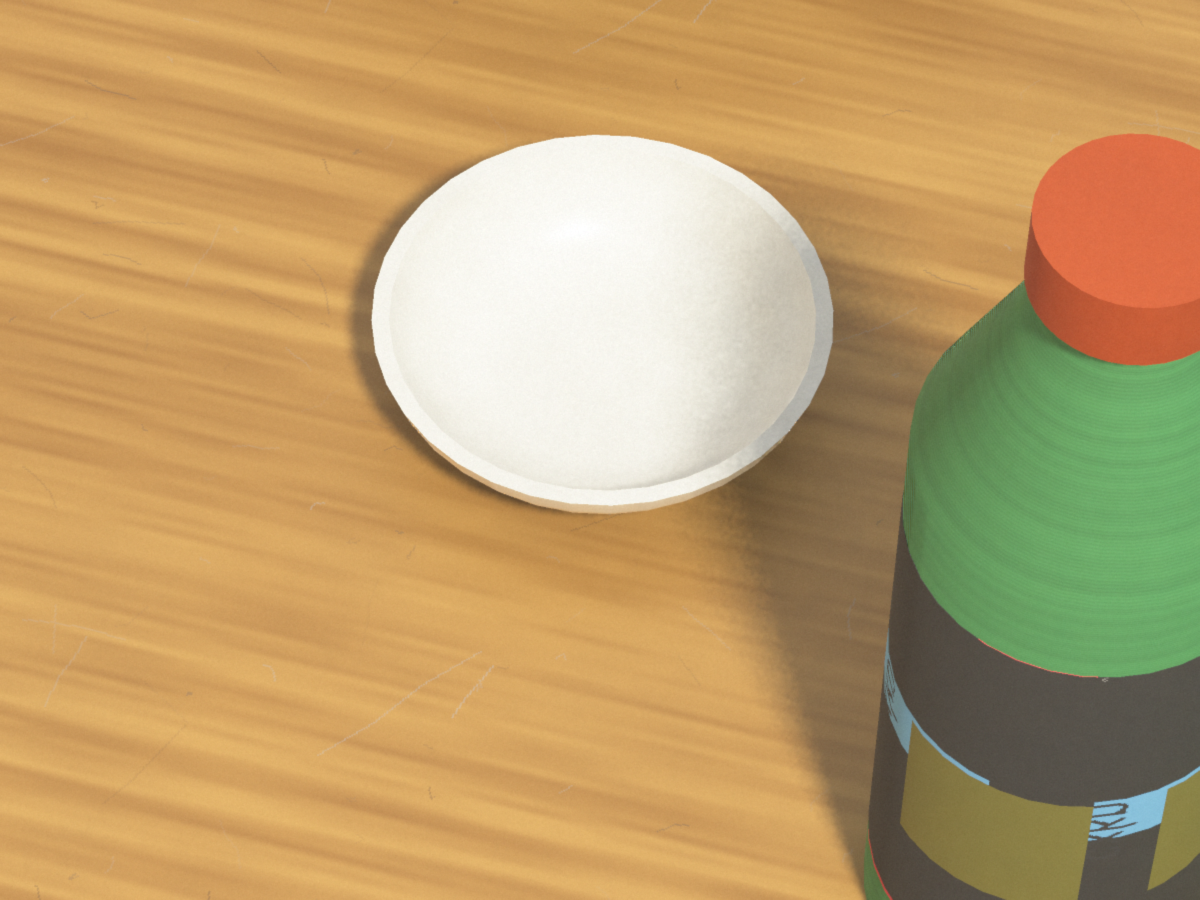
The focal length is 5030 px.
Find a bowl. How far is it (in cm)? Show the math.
Position in the image: (602, 323)
Opposite edges: (372, 324), (832, 324)
Apparent span = 832 - 372 = 460 px
Actual span ≈ 7.9 cm
Depth = focal length · actual span / apparent span = 5030 · 7.9 / 460 = 86.4 cm
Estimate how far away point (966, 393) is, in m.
0.712
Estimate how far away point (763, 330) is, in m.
0.881
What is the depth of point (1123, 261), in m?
0.679
